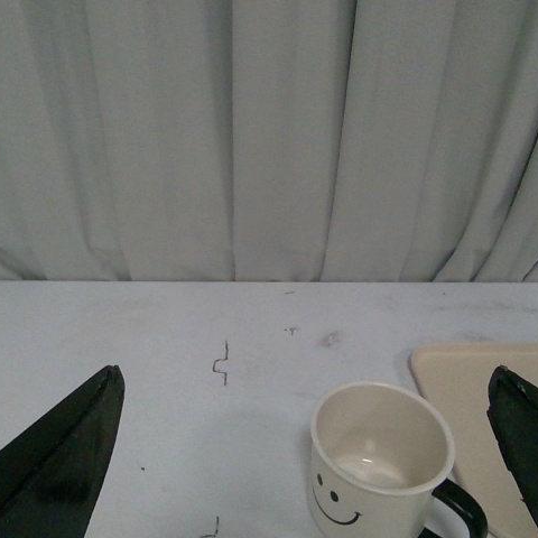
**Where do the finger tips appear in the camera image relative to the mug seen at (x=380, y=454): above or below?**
above

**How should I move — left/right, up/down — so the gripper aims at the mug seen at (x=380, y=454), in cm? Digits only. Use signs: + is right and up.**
+9.8, -25.3

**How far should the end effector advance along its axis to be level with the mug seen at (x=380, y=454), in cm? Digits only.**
17.6

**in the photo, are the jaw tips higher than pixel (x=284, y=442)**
yes

